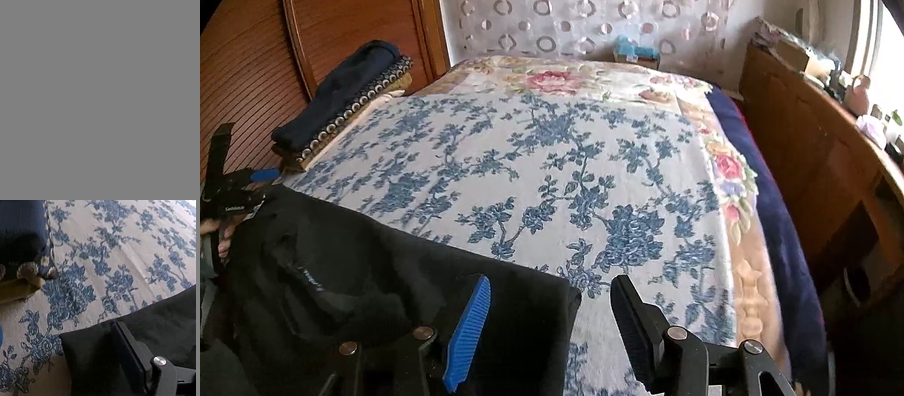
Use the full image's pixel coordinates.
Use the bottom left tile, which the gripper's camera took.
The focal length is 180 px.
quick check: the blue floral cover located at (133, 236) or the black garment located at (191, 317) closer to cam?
The black garment
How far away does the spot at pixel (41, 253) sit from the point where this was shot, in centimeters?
~11.0 centimeters
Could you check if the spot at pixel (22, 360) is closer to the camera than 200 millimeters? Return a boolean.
True
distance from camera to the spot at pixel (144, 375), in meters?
~0.075 meters
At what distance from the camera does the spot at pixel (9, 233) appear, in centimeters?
~9.3 centimeters
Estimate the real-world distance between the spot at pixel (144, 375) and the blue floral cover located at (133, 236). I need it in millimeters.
~178 millimeters
